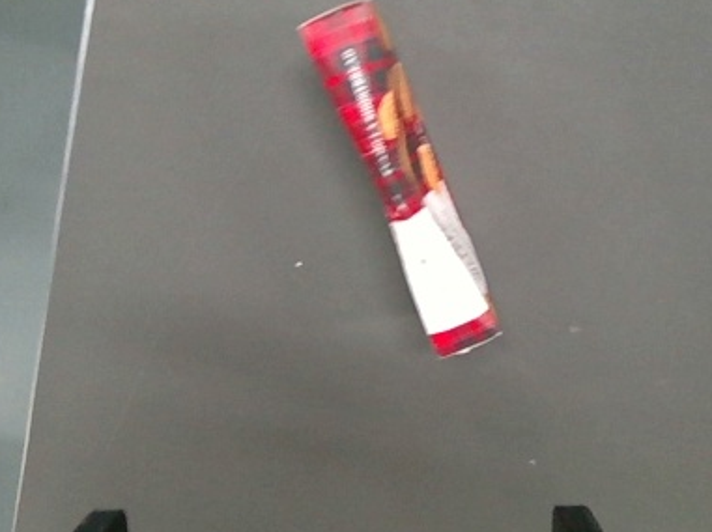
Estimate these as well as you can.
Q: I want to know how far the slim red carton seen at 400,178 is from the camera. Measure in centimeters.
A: roughly 41.6 centimeters
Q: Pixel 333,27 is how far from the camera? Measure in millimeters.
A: roughly 399 millimeters
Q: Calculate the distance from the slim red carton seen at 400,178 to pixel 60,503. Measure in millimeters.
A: roughly 407 millimeters
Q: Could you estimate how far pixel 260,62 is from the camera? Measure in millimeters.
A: roughly 508 millimeters
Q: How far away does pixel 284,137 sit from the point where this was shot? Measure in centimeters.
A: roughly 51.8 centimeters
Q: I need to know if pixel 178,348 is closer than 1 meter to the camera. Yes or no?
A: yes
